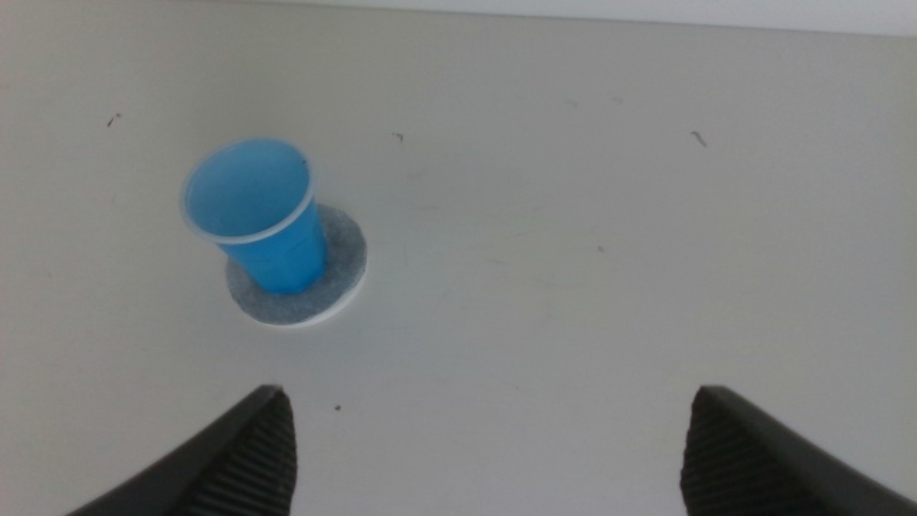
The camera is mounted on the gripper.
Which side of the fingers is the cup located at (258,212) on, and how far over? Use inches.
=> Left by 5 inches.
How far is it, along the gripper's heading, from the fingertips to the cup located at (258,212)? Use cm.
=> About 25 centimeters.
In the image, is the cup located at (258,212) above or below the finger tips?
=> Above.
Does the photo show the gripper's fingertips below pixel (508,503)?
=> No.
